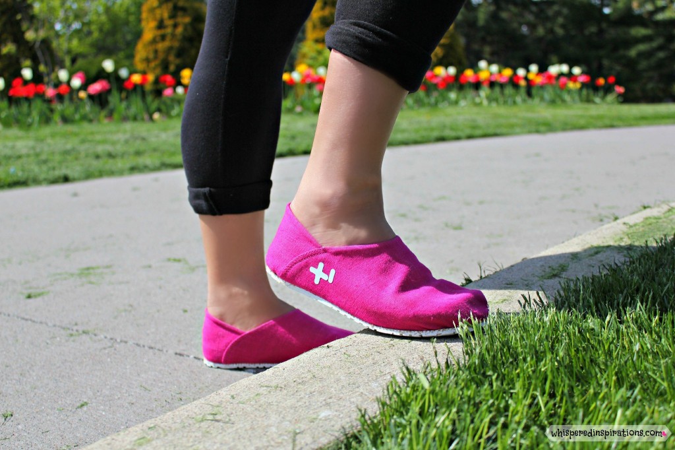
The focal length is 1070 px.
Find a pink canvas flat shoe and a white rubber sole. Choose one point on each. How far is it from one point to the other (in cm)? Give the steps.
Pink canvas flat shoe: pixel (372, 282), depth: about 119.7 cm
White rubber sole: pixel (364, 324), depth: about 121.0 cm
Gap in the image plane: about 4.8 cm
Depth gap = 121.0 - 119.7 = 1.3 cm
Distance = sqrt(gap in the image plane^2 + depth gap^2) = sqrt(4.8^2 + 1.3^2) = 5.0 cm
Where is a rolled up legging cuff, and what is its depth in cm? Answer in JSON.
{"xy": [381, 51], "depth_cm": 116.0}
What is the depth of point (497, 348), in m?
1.082
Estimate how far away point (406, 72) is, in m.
1.179
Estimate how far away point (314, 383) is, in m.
1.073
